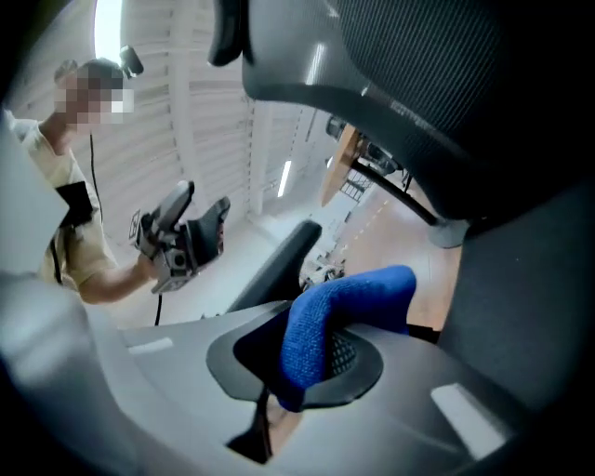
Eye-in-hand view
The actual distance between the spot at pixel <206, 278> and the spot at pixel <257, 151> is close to 10.9ft.
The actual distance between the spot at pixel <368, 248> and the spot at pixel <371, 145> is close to 4.0ft.
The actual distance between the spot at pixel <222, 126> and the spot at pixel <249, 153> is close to 3.3ft.
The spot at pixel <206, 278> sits 10.3ft from the camera.
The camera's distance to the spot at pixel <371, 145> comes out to 3.9ft.
